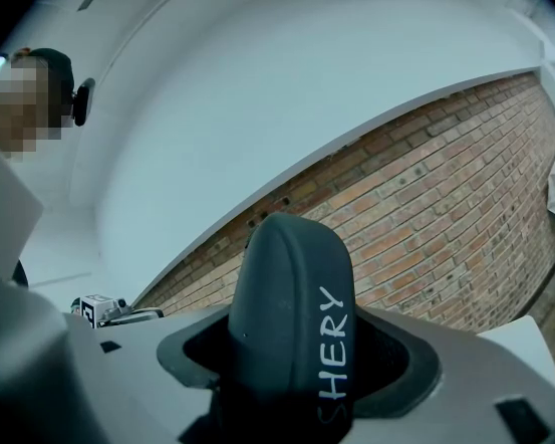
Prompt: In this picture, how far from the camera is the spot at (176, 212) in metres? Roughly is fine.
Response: 0.70 m

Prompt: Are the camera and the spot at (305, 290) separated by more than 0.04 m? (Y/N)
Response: Y

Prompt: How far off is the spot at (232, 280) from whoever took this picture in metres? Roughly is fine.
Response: 0.76 m

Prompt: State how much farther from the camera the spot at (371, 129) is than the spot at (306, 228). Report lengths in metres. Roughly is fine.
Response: 0.37 m

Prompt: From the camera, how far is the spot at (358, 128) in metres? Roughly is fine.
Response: 0.43 m

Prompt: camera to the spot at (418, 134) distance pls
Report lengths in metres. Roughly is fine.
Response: 0.44 m

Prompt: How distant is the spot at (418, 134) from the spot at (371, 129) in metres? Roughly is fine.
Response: 0.23 m

